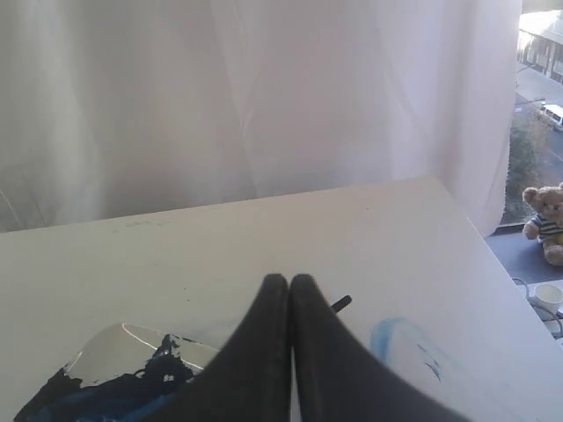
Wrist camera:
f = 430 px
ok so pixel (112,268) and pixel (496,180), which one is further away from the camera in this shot pixel (496,180)
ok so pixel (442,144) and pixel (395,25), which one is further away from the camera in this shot pixel (442,144)
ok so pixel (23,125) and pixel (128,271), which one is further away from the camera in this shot pixel (23,125)
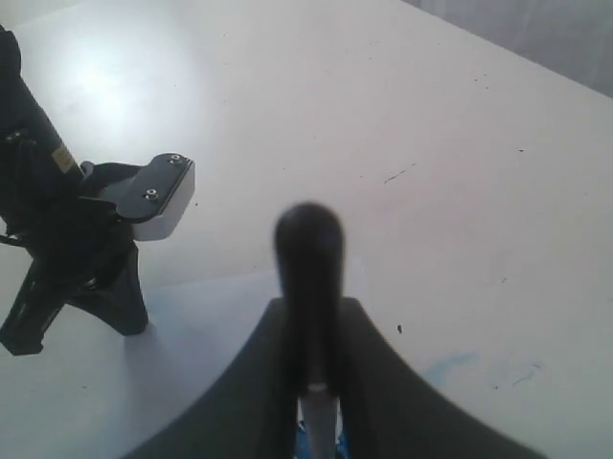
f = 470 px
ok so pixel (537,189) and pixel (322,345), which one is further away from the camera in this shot pixel (537,189)
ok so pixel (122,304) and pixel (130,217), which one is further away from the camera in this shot pixel (122,304)
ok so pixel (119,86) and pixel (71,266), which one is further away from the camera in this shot pixel (119,86)
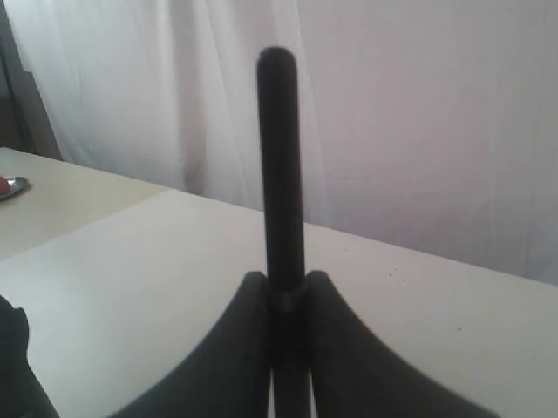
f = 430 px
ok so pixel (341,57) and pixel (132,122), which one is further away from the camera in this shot pixel (132,122)
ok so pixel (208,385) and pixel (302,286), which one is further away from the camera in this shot pixel (302,286)
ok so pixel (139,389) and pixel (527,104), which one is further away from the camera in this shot pixel (527,104)
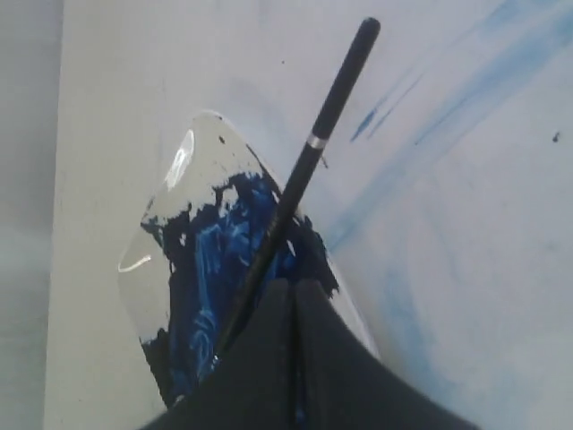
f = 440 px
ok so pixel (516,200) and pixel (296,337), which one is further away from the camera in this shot pixel (516,200)
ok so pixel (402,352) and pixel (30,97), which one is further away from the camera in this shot pixel (30,97)
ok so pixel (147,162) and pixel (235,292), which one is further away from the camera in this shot pixel (147,162)
